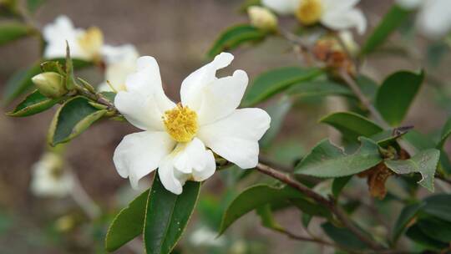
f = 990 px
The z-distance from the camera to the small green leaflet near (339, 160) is 422 mm.
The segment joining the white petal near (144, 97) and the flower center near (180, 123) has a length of 19 mm.
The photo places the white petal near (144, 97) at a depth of 408 mm.
